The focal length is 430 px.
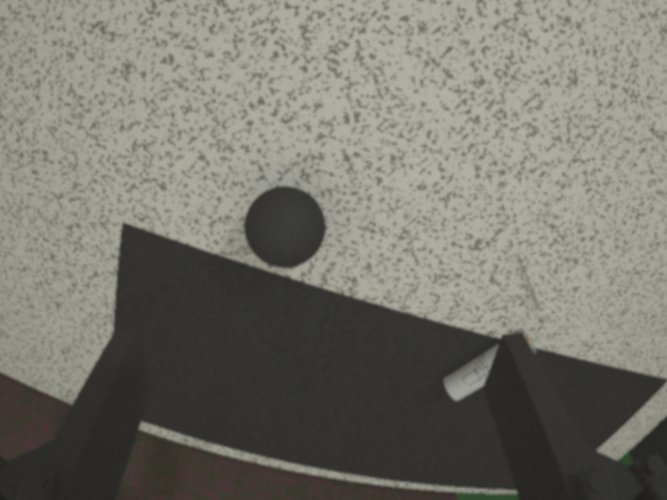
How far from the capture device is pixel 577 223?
24.7 cm

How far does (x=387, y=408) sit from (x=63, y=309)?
0.272 metres

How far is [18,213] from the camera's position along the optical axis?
0.803 ft

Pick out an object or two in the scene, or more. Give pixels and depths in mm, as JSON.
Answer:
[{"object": "battery", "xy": [474, 372], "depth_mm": 293}, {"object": "ball", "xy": [284, 227], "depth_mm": 204}]

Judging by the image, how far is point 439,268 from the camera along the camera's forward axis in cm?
26.5

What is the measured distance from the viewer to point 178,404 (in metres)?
0.342

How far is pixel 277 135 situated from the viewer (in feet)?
0.723

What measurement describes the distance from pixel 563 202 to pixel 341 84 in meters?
0.152

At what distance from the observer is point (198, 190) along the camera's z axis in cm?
23.7

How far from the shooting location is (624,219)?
0.806 ft

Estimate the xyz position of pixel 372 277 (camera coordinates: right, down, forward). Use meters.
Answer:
(0.024, 0.017, 0.269)

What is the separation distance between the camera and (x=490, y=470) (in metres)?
0.406

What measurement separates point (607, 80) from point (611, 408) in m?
0.331

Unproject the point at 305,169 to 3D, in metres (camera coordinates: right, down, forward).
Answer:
(-0.015, -0.044, 0.230)

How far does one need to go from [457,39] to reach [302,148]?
0.099 meters
